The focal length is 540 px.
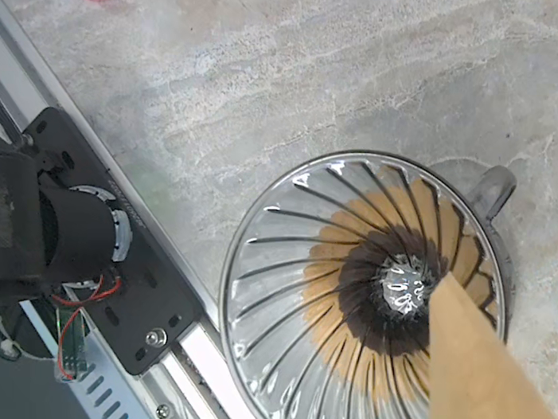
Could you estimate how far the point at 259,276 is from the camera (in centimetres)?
22.7

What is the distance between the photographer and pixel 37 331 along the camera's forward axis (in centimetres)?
47.7

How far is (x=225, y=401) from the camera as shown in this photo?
41.2 cm

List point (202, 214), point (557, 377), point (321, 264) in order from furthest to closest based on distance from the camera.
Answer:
1. point (202, 214)
2. point (557, 377)
3. point (321, 264)

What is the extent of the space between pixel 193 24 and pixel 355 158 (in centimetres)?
28.3

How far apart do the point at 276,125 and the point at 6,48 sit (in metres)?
0.244

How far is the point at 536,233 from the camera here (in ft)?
1.049

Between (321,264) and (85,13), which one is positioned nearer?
(321,264)

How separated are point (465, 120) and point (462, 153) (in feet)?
0.070

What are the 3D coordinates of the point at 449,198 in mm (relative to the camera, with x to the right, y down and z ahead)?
(63, -4, 190)

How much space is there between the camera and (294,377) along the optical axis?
8.73 inches

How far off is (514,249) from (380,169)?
17.7cm

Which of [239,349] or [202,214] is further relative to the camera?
[202,214]

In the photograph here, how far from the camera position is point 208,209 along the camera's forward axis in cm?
42.7

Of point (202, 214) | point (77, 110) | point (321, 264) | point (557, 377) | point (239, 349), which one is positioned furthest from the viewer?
point (77, 110)

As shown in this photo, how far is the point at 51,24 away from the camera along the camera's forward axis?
0.499 metres

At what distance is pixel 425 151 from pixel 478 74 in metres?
0.061

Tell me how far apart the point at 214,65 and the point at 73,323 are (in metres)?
0.206

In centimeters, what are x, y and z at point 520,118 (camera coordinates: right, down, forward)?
(15.9, -5.7, 32.9)

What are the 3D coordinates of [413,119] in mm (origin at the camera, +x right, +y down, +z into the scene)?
(93, -59, 362)

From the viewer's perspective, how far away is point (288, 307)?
0.766ft

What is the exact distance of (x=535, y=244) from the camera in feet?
1.050
